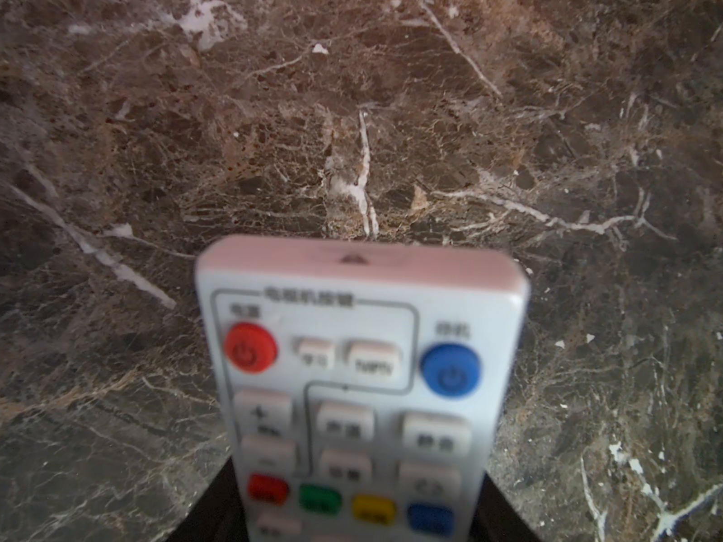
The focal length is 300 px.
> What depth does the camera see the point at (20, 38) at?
131mm
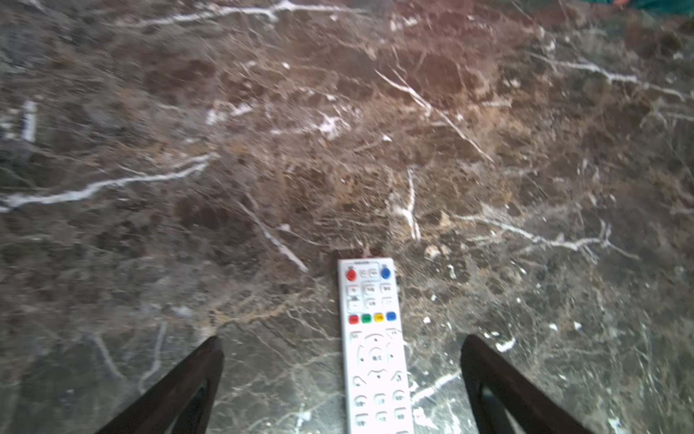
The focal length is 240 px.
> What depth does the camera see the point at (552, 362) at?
231mm
